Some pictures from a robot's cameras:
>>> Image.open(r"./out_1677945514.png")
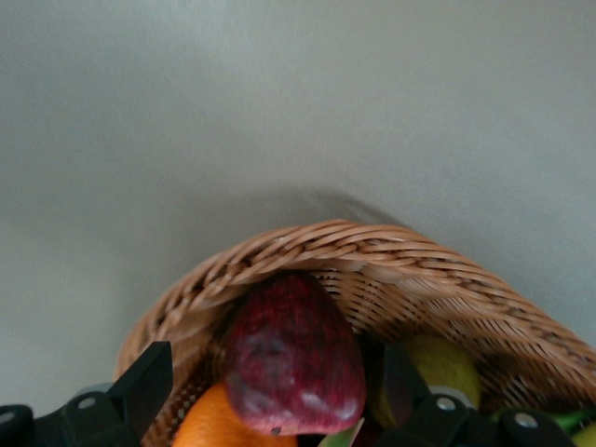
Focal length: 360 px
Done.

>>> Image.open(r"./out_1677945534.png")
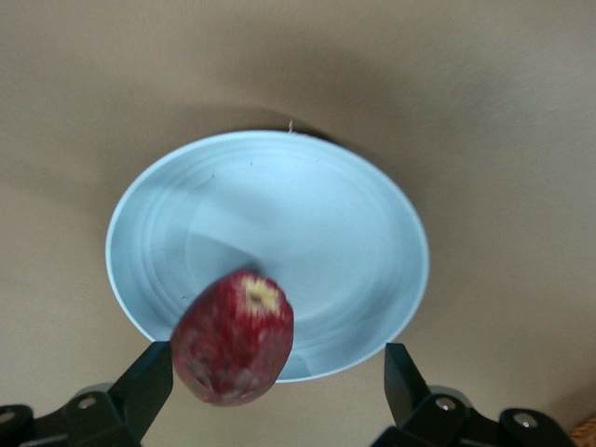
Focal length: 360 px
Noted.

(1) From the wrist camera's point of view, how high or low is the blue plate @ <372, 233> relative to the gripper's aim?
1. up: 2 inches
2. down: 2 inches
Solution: 1
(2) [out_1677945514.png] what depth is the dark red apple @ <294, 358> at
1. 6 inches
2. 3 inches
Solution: 1
